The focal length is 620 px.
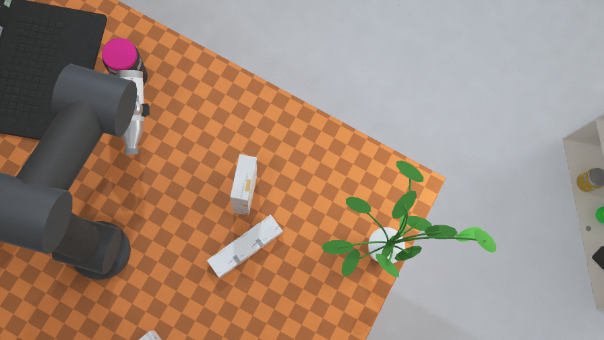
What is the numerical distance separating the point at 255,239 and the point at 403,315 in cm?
102.8

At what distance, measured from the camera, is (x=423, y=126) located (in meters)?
2.47

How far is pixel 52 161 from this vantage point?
97.3cm

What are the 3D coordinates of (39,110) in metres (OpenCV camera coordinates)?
(-0.637, -0.143, 1.517)

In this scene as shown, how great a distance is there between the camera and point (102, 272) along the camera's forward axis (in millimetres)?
1307

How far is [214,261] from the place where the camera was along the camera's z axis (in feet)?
4.71

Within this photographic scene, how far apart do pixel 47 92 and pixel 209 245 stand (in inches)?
21.55

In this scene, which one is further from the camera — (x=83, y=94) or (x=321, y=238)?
(x=321, y=238)

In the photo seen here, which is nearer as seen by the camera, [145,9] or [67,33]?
[67,33]

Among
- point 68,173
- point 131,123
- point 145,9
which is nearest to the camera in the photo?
point 68,173

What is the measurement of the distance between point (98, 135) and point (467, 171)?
5.604 feet

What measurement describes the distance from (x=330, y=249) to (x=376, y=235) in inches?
8.01

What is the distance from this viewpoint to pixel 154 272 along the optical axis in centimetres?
145.6

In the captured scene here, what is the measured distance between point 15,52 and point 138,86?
1.360 ft

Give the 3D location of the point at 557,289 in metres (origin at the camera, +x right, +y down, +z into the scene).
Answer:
(0.959, 0.450, 2.349)

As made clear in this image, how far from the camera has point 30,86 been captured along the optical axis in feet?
5.02

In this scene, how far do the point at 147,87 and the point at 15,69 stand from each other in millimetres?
322

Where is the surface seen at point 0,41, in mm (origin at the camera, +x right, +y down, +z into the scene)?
(-747, -318, 1547)

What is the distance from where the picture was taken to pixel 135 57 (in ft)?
4.70

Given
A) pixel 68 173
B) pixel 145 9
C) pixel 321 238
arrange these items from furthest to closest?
1. pixel 145 9
2. pixel 321 238
3. pixel 68 173

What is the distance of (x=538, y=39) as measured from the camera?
2598 millimetres

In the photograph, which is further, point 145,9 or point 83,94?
point 145,9

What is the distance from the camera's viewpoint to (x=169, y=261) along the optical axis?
146.4cm
